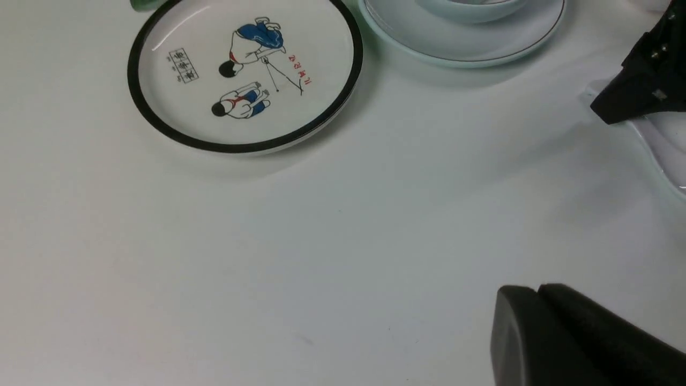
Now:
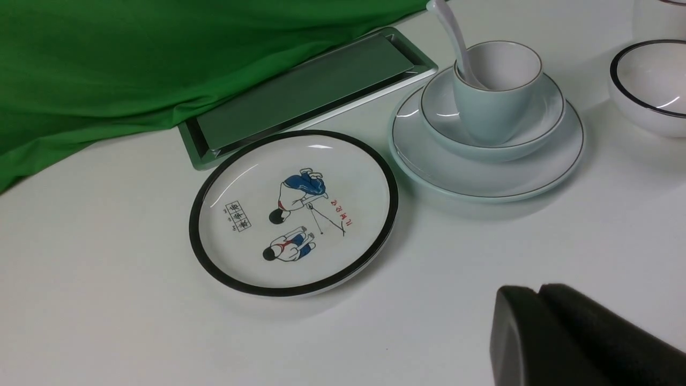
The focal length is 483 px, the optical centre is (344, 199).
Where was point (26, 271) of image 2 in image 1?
out of view
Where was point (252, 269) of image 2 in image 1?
[200, 124]
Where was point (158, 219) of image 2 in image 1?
[91, 64]
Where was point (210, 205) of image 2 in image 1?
[152, 48]
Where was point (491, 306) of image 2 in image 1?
[450, 172]
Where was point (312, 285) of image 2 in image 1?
[266, 143]
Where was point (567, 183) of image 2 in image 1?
[541, 51]
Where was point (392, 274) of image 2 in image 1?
[351, 137]
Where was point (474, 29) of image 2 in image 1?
out of view
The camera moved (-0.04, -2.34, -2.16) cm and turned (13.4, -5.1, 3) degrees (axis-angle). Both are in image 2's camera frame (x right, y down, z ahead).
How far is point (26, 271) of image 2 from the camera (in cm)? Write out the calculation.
Match in image 1: out of view, so can't triangulate
Depth ~ 45.8 cm
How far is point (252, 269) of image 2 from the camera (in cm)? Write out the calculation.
Match in image 1: (200, 124)
Lens distortion: small
Corrected for the turn = (200, 124) rotated by (-13.4, 5.1, -3) degrees = (246, 244)
Parallax in y = 244 - 269 = -25 px
Pixels from centre = 244 - 199 = 45 px
Depth = (focal length * move down - pixels from centre * move ahead) / parallax = (483 * (-2.34) - 45 * (-2.16)) / (-25) = (-1130.22 - (-97.2)) / (-25) = -1033.02 / (-25) = 41.3 cm
